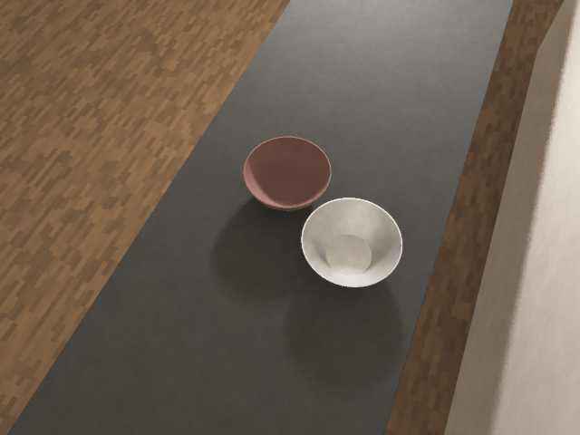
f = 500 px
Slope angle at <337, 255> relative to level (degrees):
0°
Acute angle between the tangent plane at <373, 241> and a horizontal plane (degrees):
47°
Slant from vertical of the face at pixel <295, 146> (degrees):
25°
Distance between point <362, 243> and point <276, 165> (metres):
0.222 m
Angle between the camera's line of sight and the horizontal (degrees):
59°
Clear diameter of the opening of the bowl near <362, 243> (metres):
0.163 m
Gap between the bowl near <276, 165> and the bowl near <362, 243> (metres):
0.012 m
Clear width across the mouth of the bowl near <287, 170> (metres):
0.153 m
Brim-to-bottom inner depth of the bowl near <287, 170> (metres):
0.061 m
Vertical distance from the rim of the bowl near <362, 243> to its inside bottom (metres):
0.053 m
